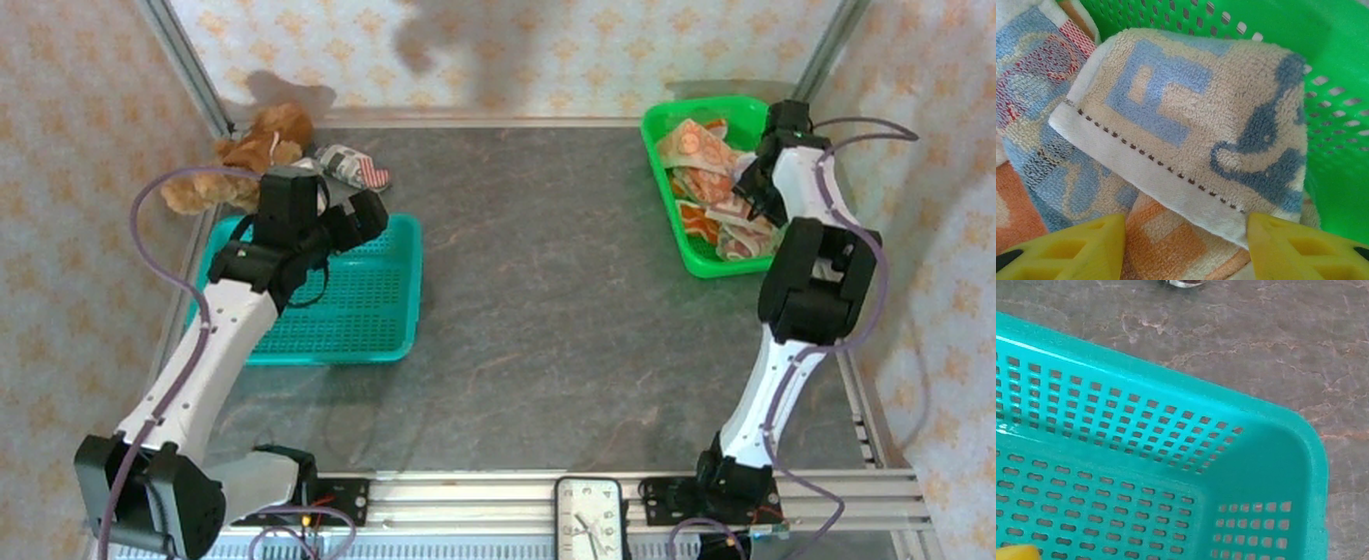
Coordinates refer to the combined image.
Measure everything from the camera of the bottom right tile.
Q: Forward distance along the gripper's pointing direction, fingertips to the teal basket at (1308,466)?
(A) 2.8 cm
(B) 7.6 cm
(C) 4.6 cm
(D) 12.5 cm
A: (D)
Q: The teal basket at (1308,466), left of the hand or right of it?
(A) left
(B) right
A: (B)
